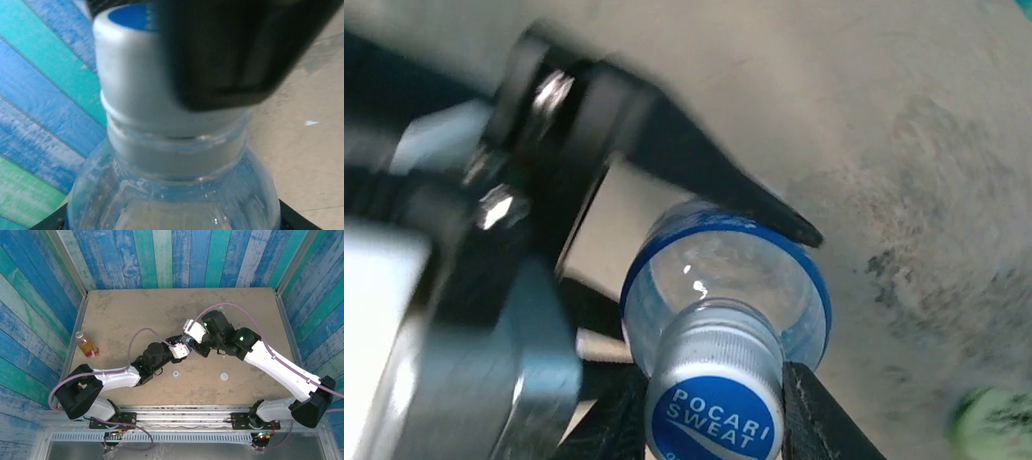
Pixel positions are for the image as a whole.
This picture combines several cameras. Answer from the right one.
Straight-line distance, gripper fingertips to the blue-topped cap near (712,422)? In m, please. Roughly 0.010 meters.
